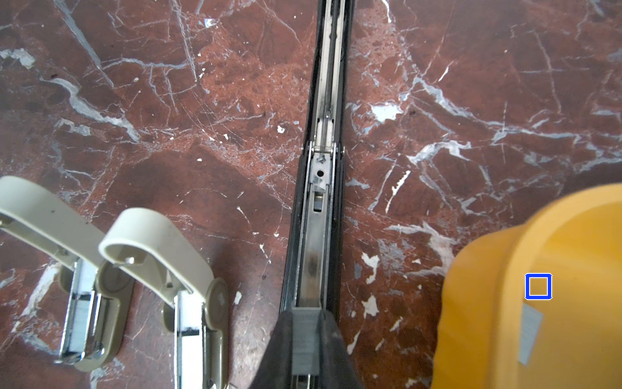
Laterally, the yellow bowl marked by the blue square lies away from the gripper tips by 0.13 meters right.
